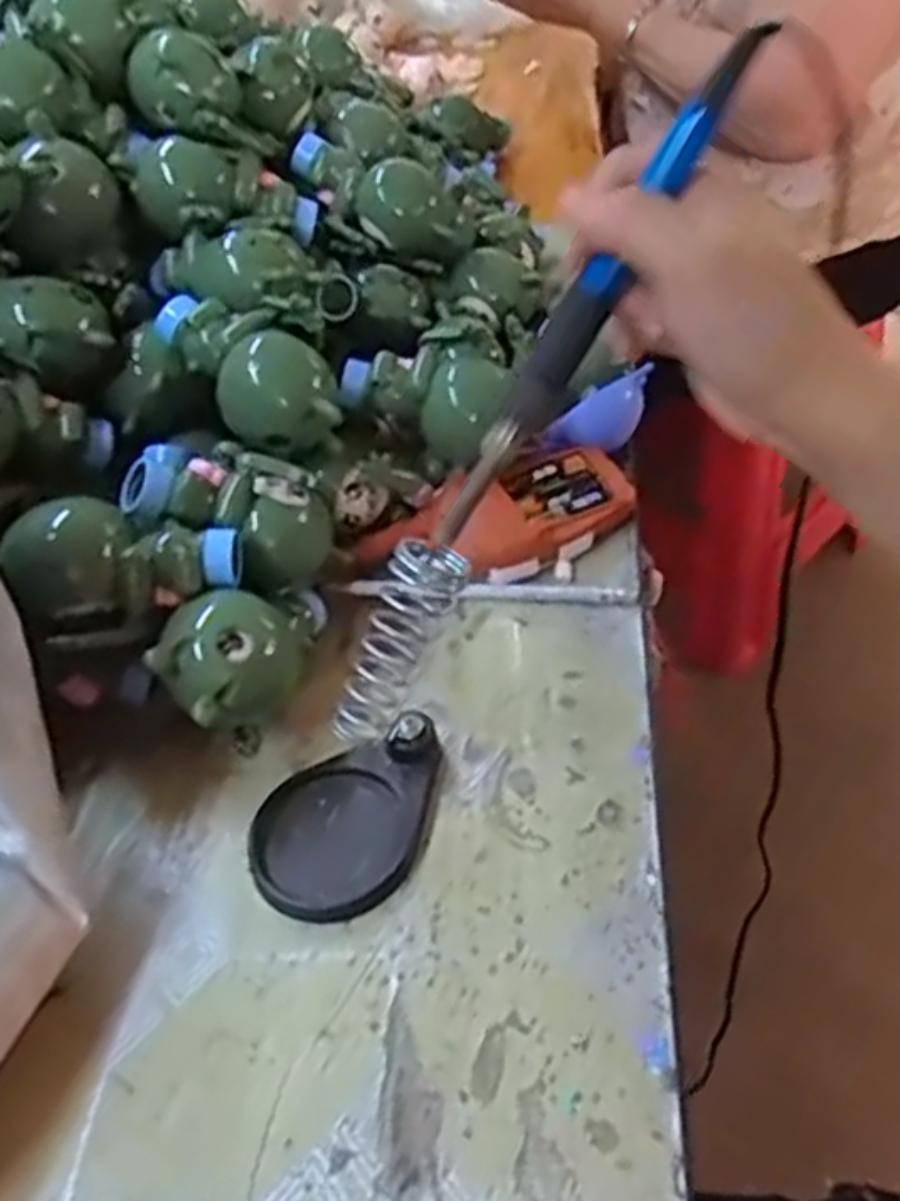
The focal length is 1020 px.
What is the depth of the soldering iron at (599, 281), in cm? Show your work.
Edges: (749, 28), (445, 551)
Real size parallel to the image plane ≈ 20.5 cm
Size in the image = √((749 − 445)² + (551 − 28)²) = 605 px
Depth = focal length × real size ÷ size in the image = 1020 × 20.5 ÷ 605 = 34.6 cm
